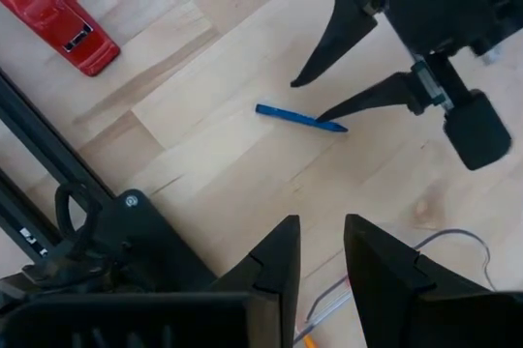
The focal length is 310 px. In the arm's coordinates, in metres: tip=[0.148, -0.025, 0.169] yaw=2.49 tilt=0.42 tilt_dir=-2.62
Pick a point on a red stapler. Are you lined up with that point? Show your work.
Red stapler: at (57, 18)
Where the gripper would land: (269, 203)
Error right in the image ≈ -0.161 m
Error up in the image ≈ 0.140 m
Image right, in the arm's axes = (cos(yaw), sin(yaw)) = (cos(2.49), sin(2.49)) = (-0.795, 0.606)
Image up, in the arm's axes = (-sin(yaw), cos(yaw)) = (-0.606, -0.795)
Move = error right × image right + error up × image up = -0.161 × (-0.795, 0.606) + 0.140 × (-0.606, -0.795) = (0.043, -0.209) m
Goal = tip + move = (0.148, -0.025) + (0.043, -0.209) = (0.191, -0.234) m
Distance to move = √(0.043² + (-0.209)²) = 0.213 m
Lined up (within 0.02 m)? 0.213 ≥ 0.02, so no
